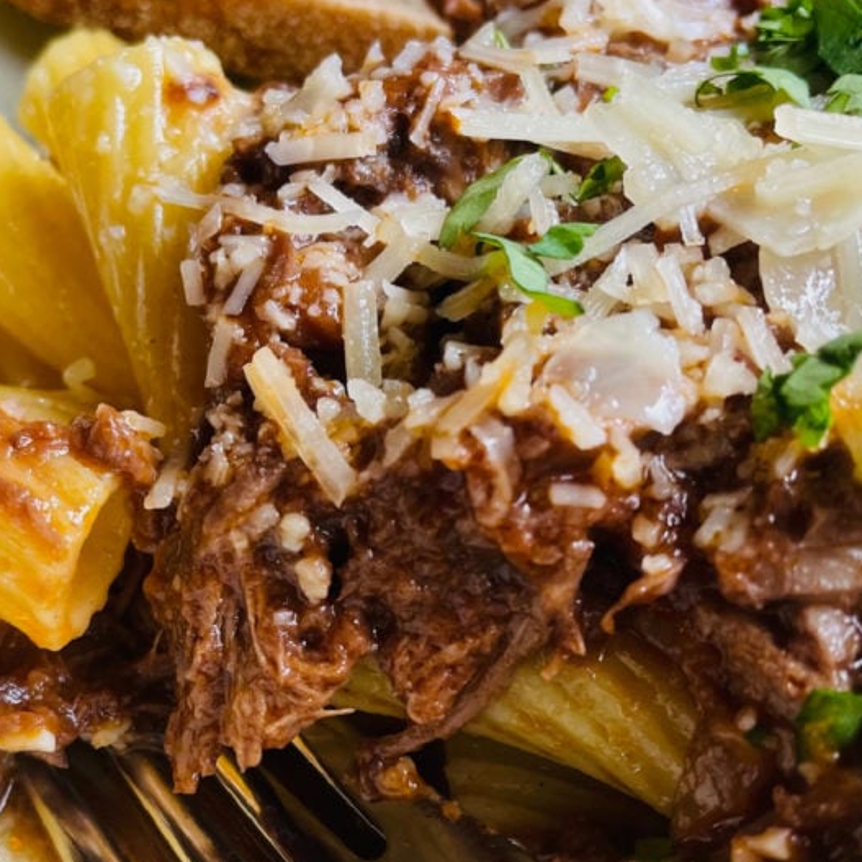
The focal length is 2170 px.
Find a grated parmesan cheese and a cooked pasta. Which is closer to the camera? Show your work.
Grated parmesan cheese: pixel (300, 424), depth ≈ 20.0 cm
Cooked pasta: pixel (146, 197), depth ≈ 22.7 cm
Compare the depths: 20.0 < 22.7
Answer: grated parmesan cheese
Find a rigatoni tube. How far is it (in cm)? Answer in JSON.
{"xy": [4, 233], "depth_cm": 24.5}
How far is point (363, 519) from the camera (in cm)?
20.3
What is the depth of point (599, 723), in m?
0.210
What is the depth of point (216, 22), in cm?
27.9
